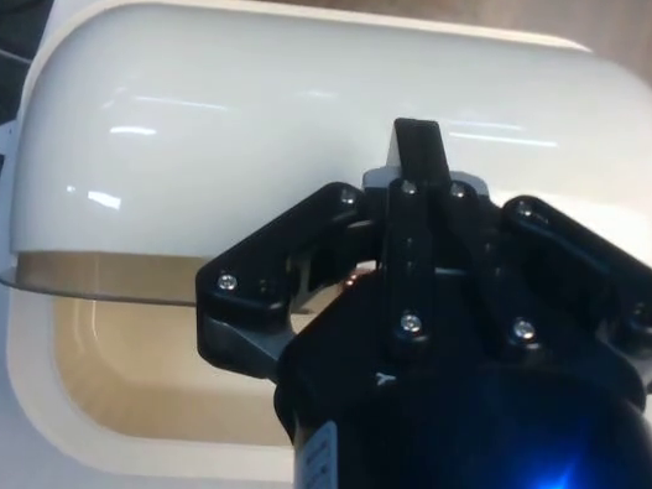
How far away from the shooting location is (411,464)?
0.119 m

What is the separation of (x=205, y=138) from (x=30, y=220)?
0.258ft

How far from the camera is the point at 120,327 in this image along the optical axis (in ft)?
1.749

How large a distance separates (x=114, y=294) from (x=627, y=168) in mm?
230

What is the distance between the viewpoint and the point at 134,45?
32.7cm

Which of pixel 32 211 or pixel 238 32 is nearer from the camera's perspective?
pixel 32 211

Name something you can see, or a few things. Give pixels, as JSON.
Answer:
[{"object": "handle", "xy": [356, 281]}]

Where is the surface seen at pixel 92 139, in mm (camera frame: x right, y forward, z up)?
(-97, 312, 44)

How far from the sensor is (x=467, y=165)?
335mm

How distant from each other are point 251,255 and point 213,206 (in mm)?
144

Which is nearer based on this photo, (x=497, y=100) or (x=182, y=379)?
(x=497, y=100)

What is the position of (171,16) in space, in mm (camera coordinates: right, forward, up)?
(-69, 341, 102)

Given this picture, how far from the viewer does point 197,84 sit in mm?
325

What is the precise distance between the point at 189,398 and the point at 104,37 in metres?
0.276

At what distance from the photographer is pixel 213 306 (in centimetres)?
16.2

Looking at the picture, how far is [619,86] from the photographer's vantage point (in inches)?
13.88

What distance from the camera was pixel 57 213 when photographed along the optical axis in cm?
30.1

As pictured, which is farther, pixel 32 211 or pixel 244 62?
pixel 244 62
